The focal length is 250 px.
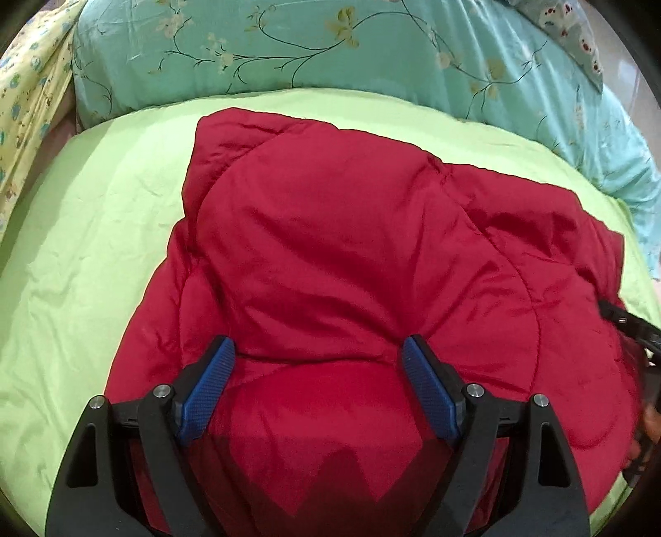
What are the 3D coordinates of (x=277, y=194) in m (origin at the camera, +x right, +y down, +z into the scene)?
(-0.018, -0.032, 0.105)

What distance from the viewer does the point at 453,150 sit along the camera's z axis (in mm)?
289

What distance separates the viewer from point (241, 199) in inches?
4.17

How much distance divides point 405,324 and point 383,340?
0.013 m

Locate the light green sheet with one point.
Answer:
(83, 248)

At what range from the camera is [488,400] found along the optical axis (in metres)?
0.061

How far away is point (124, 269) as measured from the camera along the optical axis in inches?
7.13

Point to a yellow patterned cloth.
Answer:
(29, 103)

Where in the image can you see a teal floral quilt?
[331, 50]

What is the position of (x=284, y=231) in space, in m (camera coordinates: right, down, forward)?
(-0.014, -0.016, 0.104)

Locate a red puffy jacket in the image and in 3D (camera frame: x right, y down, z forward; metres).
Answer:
(351, 256), at (0.013, -0.006, 0.105)

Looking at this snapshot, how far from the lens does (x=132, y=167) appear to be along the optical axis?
0.240 meters

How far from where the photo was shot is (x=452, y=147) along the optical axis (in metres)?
0.292

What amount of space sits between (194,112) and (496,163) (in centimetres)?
45.9

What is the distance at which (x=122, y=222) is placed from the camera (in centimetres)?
20.4

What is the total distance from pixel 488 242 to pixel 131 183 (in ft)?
1.137

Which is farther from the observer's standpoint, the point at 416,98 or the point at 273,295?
the point at 416,98

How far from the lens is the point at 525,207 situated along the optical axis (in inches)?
4.65

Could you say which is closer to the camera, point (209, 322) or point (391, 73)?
point (209, 322)

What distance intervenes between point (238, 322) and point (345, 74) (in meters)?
0.374

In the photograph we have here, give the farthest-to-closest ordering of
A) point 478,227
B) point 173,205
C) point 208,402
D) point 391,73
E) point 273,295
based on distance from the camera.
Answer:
point 391,73 > point 173,205 > point 478,227 > point 273,295 > point 208,402
